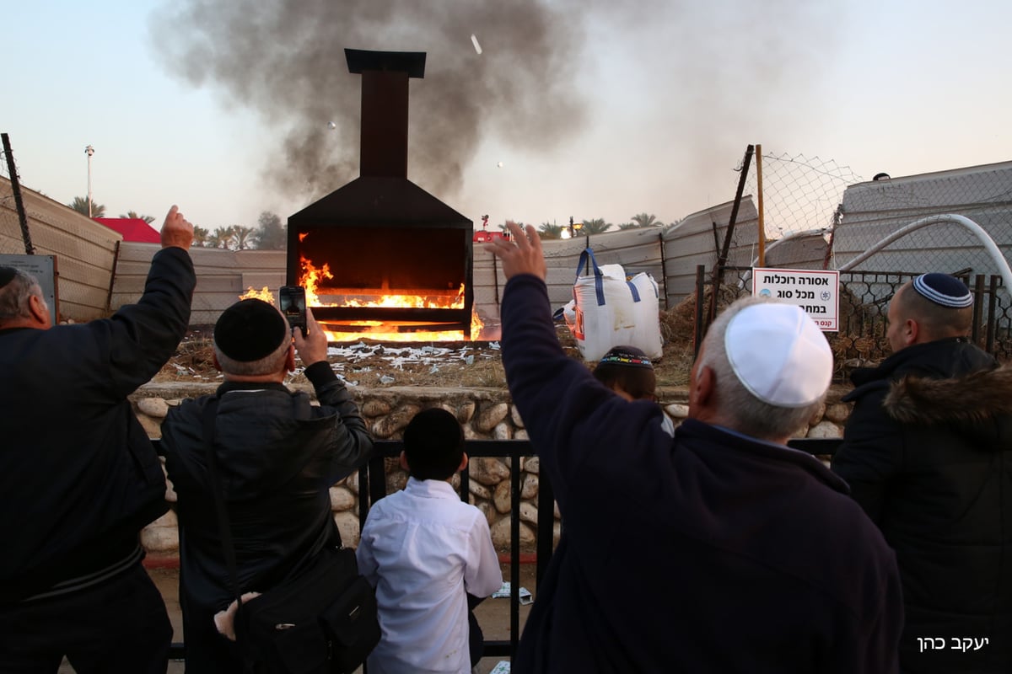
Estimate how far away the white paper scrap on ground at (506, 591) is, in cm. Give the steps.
Edge pixels: (493, 593), (532, 602)
Actual size ≈ 25.8 cm
Size in the image = sqrt((532 - 493)^2 + (602 - 593)^2) = 40 px
Focal length ≈ 630 px
Distance from the camera = focal length * actual size / size in the image = 630 * 25.8 / 40 = 406.4 cm
